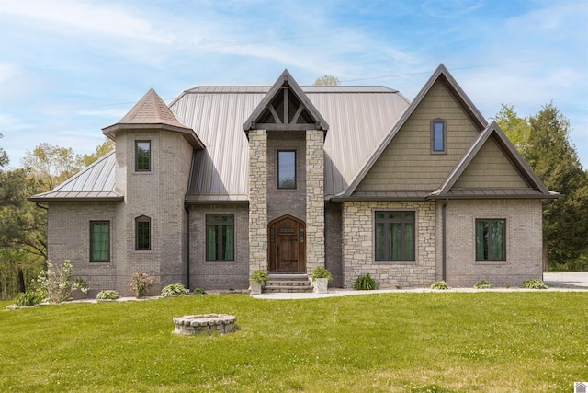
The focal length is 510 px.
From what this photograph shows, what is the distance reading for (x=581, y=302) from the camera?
13.7 metres

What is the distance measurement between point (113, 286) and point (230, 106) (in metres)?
9.77

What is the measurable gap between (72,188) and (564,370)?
17.5 meters

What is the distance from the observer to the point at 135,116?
62.4 feet

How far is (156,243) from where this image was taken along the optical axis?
1855 cm

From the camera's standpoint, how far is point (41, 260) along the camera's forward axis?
126 ft

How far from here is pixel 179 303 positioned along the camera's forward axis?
1487 centimetres

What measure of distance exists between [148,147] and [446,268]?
38.6ft

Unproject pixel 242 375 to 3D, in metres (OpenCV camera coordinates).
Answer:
(-0.81, 2.79, 7.98)

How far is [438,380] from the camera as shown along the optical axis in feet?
25.1

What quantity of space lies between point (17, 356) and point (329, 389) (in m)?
5.98

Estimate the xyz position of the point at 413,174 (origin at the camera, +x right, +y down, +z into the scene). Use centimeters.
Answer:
(449, -83, 1917)

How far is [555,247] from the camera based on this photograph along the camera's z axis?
3678cm

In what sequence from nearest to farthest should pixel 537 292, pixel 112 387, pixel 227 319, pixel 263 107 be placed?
pixel 112 387 < pixel 227 319 < pixel 537 292 < pixel 263 107

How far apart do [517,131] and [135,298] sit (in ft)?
115

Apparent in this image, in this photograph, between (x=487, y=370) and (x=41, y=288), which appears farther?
(x=41, y=288)

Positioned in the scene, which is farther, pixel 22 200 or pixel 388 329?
pixel 22 200

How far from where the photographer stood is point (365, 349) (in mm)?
9375

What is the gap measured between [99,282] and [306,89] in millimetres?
12805

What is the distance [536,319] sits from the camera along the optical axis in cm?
1145

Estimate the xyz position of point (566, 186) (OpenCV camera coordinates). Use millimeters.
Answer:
(19310, -716, 36281)

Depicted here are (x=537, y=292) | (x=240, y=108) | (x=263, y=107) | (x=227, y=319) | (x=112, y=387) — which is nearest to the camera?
(x=112, y=387)
